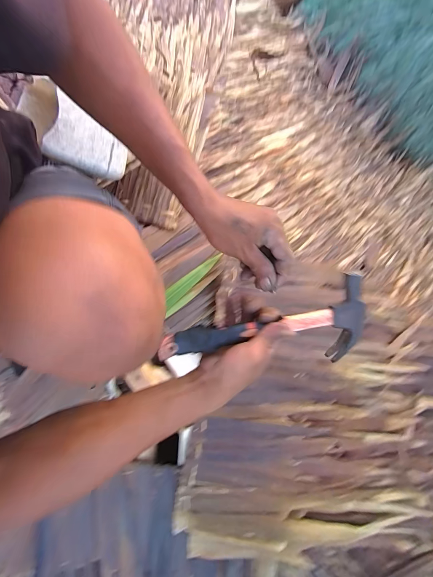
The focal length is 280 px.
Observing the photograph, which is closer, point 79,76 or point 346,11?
point 79,76

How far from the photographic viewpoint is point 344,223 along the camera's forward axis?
3.666 feet

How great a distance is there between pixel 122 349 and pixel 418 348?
3.131 ft

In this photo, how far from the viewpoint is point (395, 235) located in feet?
4.042

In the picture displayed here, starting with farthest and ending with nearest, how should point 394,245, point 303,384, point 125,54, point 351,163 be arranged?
point 351,163 → point 394,245 → point 303,384 → point 125,54

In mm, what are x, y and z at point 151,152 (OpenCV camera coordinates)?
(-66, -139, 291)

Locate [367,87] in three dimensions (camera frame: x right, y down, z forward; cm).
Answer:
(93.6, -124.6, 176.3)

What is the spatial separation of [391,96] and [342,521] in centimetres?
217.7

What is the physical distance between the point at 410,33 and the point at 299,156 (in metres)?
1.329

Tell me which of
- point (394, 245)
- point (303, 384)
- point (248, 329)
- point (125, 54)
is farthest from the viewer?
point (394, 245)

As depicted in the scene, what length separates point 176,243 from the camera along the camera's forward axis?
0.660 m

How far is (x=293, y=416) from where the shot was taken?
69.0 cm

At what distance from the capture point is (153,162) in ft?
0.979

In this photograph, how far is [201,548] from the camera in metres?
0.611

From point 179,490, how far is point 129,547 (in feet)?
0.677

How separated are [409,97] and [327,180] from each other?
110.7 centimetres

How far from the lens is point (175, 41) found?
106.0 cm

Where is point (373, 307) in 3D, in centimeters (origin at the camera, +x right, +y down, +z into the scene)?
(42.5, 5.1, 76.8)

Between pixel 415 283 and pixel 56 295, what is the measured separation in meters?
1.320

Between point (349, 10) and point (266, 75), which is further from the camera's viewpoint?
point (349, 10)

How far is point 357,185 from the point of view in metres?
1.318

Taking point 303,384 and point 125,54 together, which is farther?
point 303,384

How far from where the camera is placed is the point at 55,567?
2.227 feet
